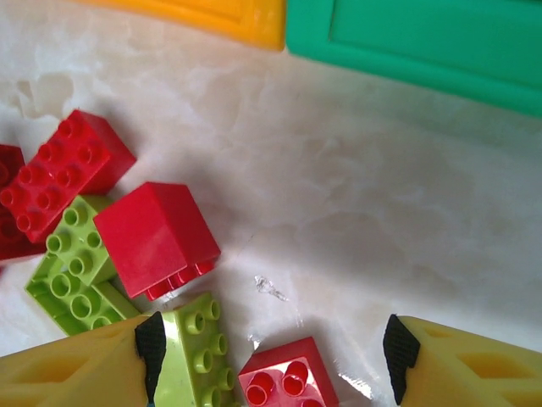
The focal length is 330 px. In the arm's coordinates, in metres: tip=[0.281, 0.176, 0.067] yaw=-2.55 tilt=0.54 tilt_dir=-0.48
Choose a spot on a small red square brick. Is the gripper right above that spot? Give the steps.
Small red square brick: pixel (288, 385)
Spot straight below the gripper: (308, 288)
Offset right in the image ≈ -0.005 m
Offset up in the image ≈ -0.034 m
Image right, in the arm's axes = (cos(yaw), sin(yaw)) = (cos(-2.55), sin(-2.55)) = (-0.830, -0.558)
Image up, in the arm's axes = (-sin(yaw), cos(yaw)) = (0.558, -0.830)
Move = offset right × image right + offset up × image up = -0.005 × (-0.830, -0.558) + (-0.034) × (0.558, -0.830) = (-0.015, 0.031) m
New position = tip + move = (0.281, 0.176) + (-0.015, 0.031) = (0.266, 0.207) m
Distance to move = √((-0.015)² + 0.031²) = 0.034 m
Lined up (within 0.02 m)? 0.034 ≥ 0.02, so no
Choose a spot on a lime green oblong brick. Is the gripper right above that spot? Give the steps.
Lime green oblong brick: pixel (194, 356)
Spot straight below the gripper: (308, 288)
Offset right in the image ≈ -0.043 m
Offset up in the image ≈ -0.024 m
Image right, in the arm's axes = (cos(yaw), sin(yaw)) = (cos(-2.55), sin(-2.55)) = (-0.830, -0.558)
Image up, in the arm's axes = (-sin(yaw), cos(yaw)) = (0.558, -0.830)
Move = offset right × image right + offset up × image up = -0.043 × (-0.830, -0.558) + (-0.024) × (0.558, -0.830) = (0.022, 0.044) m
New position = tip + move = (0.281, 0.176) + (0.022, 0.044) = (0.303, 0.220) m
Distance to move = √(0.022² + 0.044²) = 0.049 m
Lined up (within 0.02 m)? 0.049 ≥ 0.02, so no
